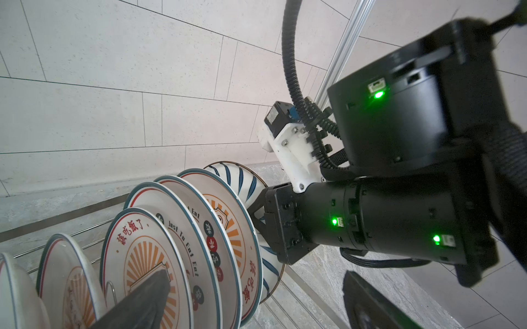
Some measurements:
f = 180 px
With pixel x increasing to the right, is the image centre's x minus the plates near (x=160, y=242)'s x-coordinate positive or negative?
Positive
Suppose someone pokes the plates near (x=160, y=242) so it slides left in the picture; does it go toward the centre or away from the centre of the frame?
Away from the centre
